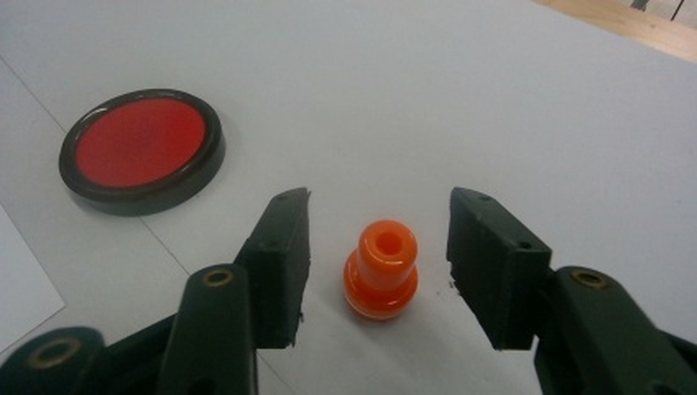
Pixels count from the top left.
Question: Work out whether the small orange stamp-like knob at (380, 270) or the spot at (666, 158) is the more distant one.
Answer: the spot at (666, 158)

Question: Does the spot at (203, 280) fall at a range of less than 10 centimetres from the camera?
Answer: yes

Question: Camera-to-spot at (475, 66) range?
Answer: 22 centimetres

Question: Identify the one closer to the camera: the spot at (46, 213) or the spot at (99, 61).
Answer: the spot at (46, 213)

